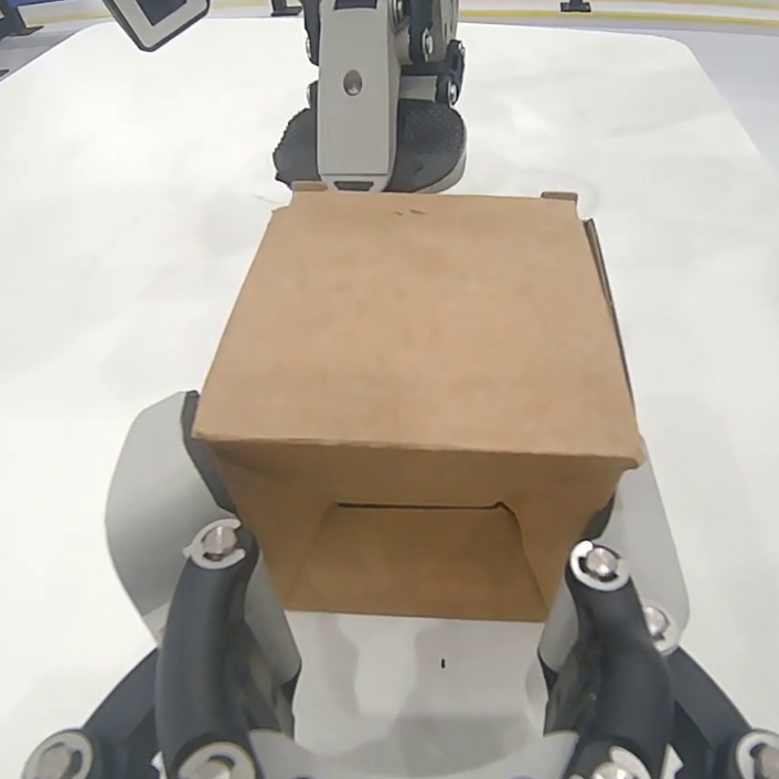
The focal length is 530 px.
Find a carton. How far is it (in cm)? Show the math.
Location: (418, 360)
Opposite edges: (199, 402), (635, 410)
Apparent span = √((635 − 199)² + (410 − 402)²) = 436 px
True span ≈ 7.9 cm
Distance = focal length × true span ÷ apparent span = 530 × 7.9 ÷ 436 = 9.6 cm
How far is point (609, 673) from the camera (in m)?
0.07
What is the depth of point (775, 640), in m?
0.15
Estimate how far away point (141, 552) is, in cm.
8.7
